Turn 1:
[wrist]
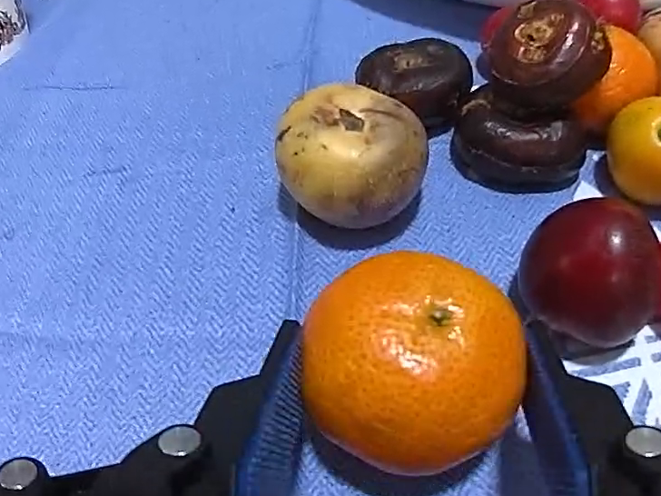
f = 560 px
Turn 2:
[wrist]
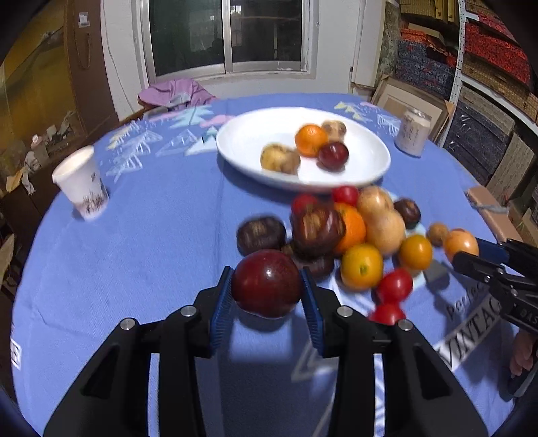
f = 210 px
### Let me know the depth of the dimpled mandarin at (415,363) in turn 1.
The depth is 95 millimetres.

